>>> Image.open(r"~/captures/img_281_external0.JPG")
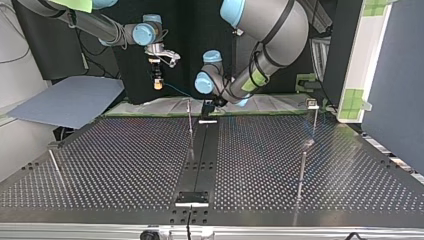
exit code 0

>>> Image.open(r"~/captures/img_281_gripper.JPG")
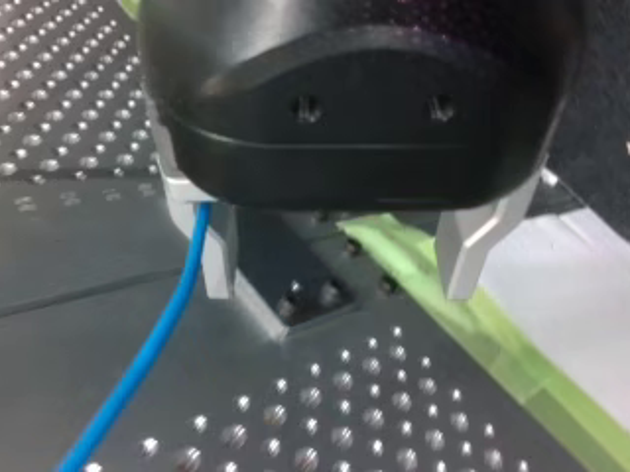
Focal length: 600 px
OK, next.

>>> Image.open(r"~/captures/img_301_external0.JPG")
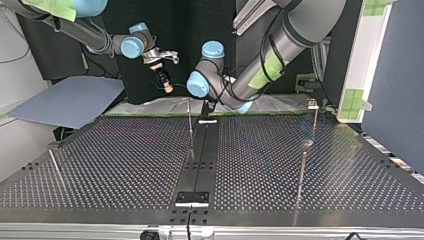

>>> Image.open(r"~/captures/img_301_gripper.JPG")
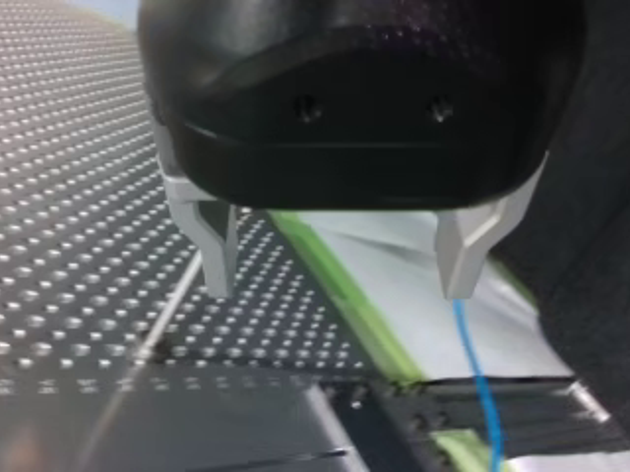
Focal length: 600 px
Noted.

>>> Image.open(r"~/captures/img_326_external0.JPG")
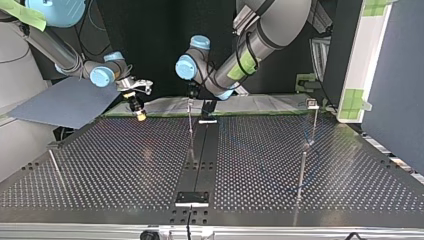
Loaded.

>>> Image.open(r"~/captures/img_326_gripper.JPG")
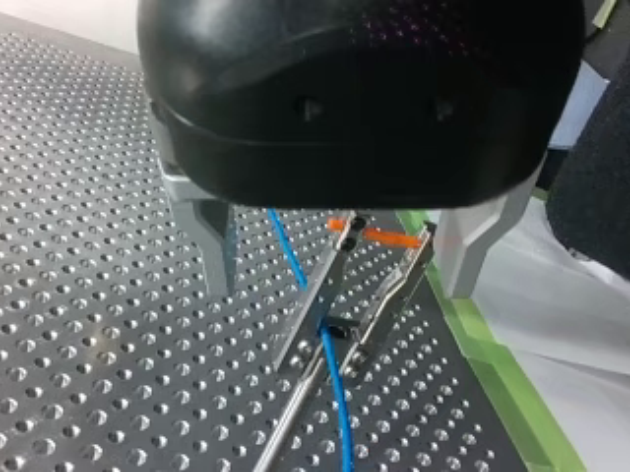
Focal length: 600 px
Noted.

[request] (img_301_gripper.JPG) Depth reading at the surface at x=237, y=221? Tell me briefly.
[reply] Looks like 535 mm.
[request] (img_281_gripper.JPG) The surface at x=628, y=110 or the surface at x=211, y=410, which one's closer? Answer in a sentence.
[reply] I'd say the surface at x=211, y=410.
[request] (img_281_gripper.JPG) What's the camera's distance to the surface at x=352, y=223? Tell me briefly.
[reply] Estimated at 353 mm.
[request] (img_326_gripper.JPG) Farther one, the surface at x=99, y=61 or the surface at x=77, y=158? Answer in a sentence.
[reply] The surface at x=99, y=61, it's more distant.
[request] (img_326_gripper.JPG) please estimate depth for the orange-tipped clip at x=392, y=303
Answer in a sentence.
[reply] It's 187 mm away.
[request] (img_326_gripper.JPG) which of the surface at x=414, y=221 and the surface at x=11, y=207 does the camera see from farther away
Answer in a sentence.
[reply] I think the surface at x=414, y=221.
